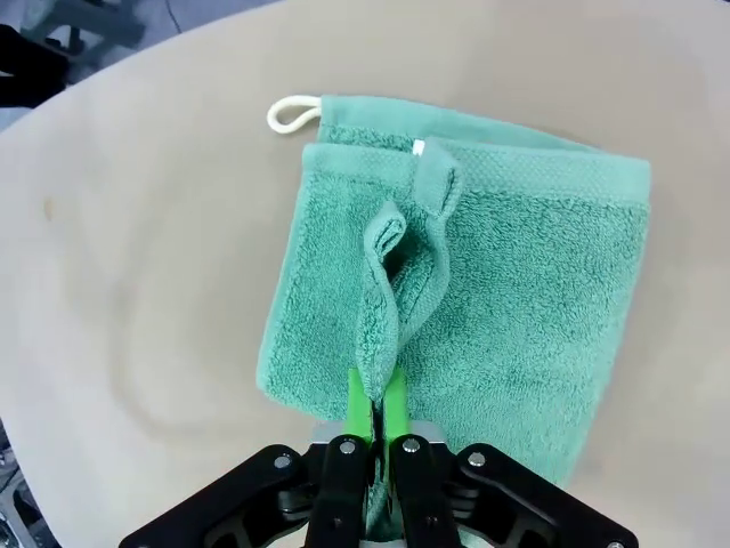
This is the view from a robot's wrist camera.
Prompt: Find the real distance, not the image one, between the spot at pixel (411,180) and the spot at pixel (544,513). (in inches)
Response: 6.0

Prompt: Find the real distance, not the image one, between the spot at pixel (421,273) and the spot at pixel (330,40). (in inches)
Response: 5.9

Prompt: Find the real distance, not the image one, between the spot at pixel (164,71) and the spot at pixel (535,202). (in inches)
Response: 9.8

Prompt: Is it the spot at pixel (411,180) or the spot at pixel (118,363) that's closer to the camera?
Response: spot at pixel (411,180)

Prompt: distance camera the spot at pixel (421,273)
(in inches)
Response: 6.0

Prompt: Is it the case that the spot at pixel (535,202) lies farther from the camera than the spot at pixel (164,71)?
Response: no

